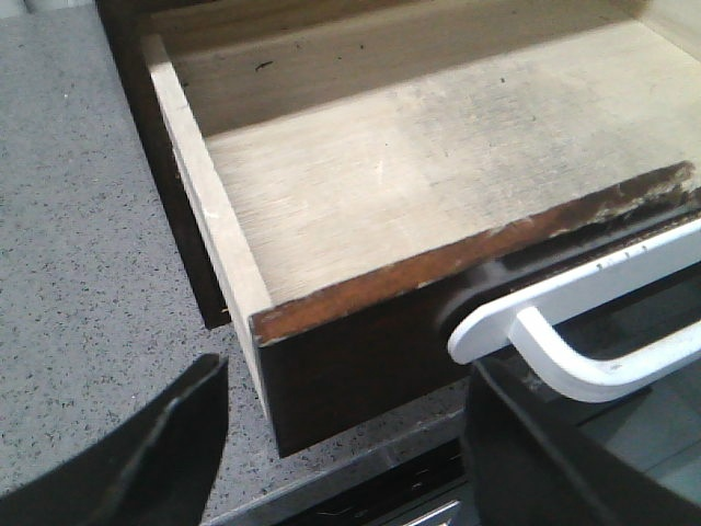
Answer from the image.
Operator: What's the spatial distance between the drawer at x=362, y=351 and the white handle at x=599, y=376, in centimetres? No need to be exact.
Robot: About 6 cm
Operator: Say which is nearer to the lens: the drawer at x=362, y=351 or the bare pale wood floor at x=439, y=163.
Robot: The drawer
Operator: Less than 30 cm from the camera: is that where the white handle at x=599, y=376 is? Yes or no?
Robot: Yes
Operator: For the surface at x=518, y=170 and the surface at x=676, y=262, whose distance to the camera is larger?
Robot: The surface at x=518, y=170
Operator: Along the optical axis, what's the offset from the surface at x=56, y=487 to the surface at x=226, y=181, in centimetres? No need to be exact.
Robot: About 20 cm
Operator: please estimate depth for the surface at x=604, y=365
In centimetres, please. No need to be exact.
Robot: About 15 cm
